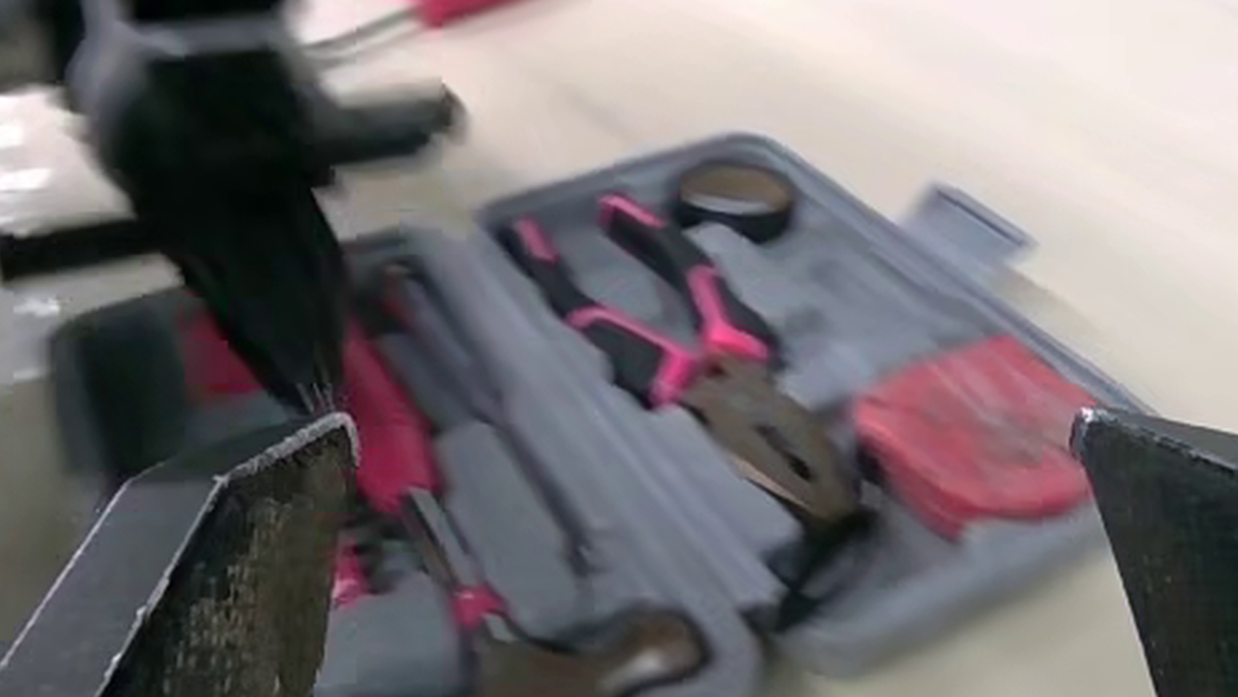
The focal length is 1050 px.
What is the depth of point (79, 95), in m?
0.27
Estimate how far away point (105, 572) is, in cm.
6.5
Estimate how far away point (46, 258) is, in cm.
26.0
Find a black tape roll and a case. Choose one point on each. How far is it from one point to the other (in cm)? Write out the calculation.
Black tape roll: at (748, 197), depth ~ 34.6 cm
Case: at (593, 502), depth ~ 25.1 cm
Gap across the image ~ 10.3 cm
Depth gap = 34.6 - 25.1 = 9.5 cm
Straight-line distance = sqrt(gap across the image**2 + depth gap**2) = sqrt(10.3**2 + 9.5**2) = 14.0 cm
